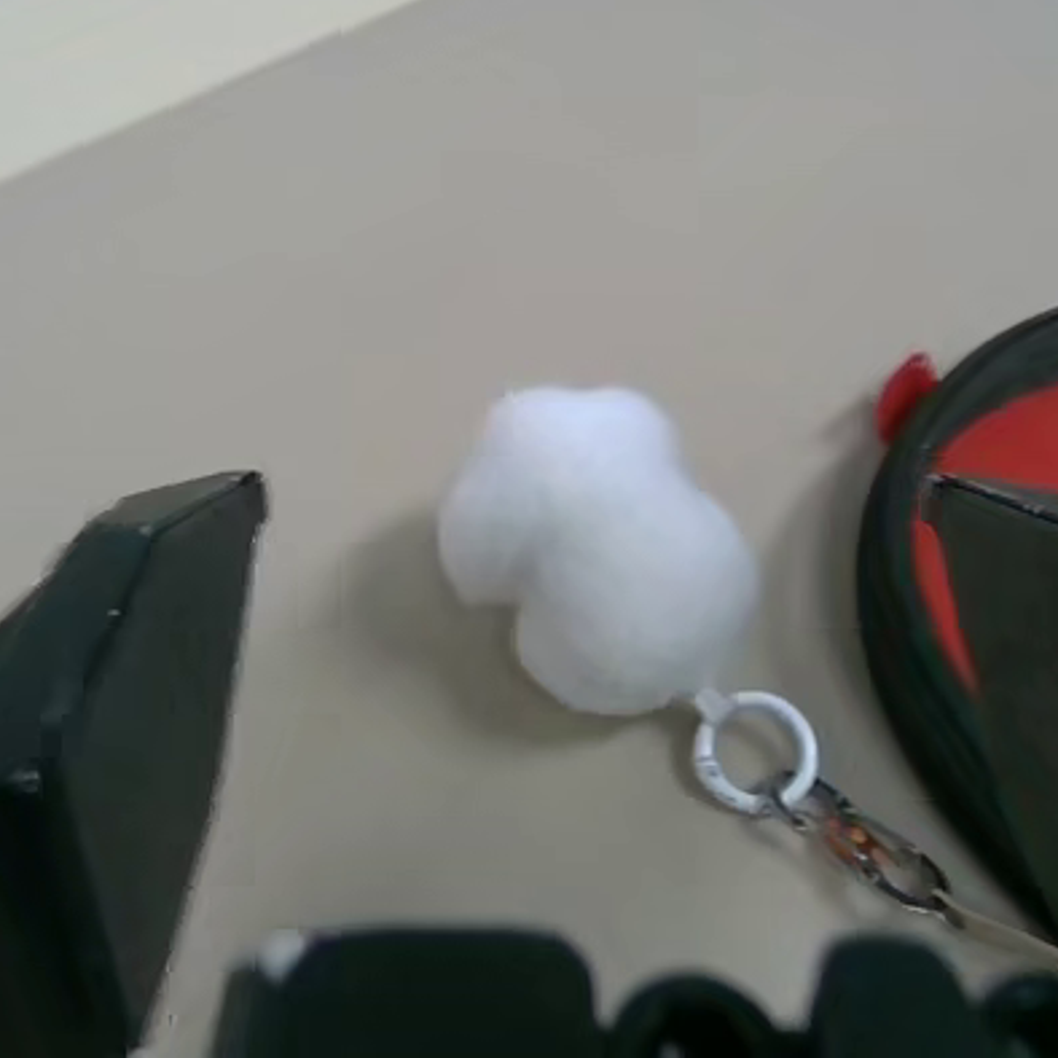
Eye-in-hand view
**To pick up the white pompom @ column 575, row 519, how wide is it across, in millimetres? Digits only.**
40

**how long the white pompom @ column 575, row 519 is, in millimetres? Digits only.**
63

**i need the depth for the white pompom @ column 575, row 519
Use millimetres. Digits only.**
182

